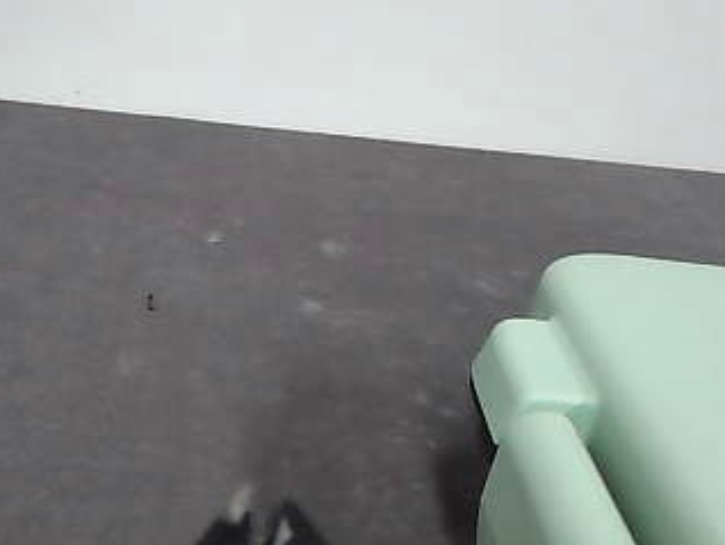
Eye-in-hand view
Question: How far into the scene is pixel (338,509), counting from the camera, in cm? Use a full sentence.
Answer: From where the picture was taken, pixel (338,509) is about 35.6 cm away.

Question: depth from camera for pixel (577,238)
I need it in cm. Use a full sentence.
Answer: The depth of pixel (577,238) is 61.8 cm.

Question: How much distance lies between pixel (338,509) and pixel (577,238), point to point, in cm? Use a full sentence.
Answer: From pixel (338,509) to pixel (577,238) it is 31.1 cm.

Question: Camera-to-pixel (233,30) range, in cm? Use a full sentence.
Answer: The range from the camera to pixel (233,30) is 68.7 cm.

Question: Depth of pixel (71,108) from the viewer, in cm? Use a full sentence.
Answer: The depth of pixel (71,108) is 69.2 cm.

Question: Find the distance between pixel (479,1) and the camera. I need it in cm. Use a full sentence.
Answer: The image puts pixel (479,1) at a depth of 69.9 cm.

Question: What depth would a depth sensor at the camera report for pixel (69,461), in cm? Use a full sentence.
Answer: Pixel (69,461) appears at a camera distance of 35.2 cm.

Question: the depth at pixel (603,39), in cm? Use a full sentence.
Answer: Pixel (603,39) is at a depth of 72.3 cm.

